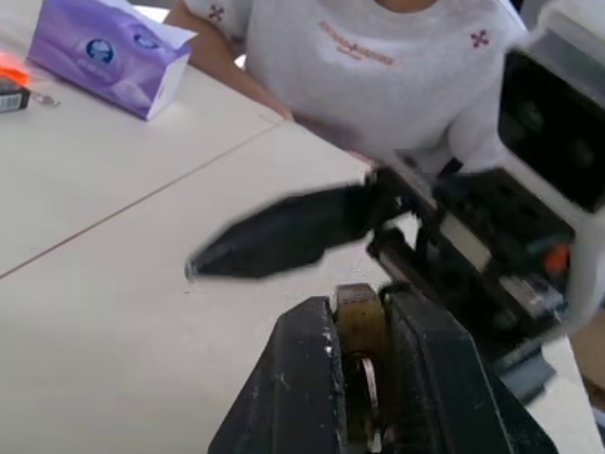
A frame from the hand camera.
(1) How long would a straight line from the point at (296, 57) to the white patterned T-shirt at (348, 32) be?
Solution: They're about 7.9cm apart.
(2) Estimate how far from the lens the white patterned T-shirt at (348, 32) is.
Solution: Somewhere near 81.6cm.
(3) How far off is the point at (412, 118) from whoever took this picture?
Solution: 83.4cm, roughly.
